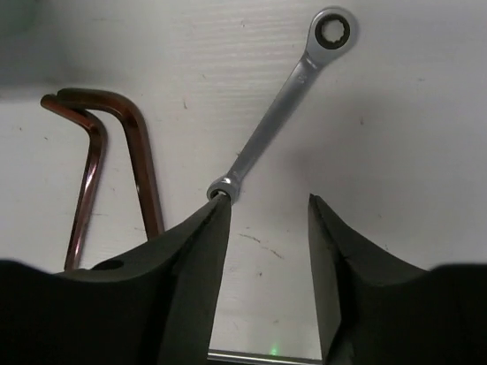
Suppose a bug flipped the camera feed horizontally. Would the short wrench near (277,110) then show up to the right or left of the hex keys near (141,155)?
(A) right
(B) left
B
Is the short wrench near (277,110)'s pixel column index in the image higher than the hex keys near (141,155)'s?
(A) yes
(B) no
A
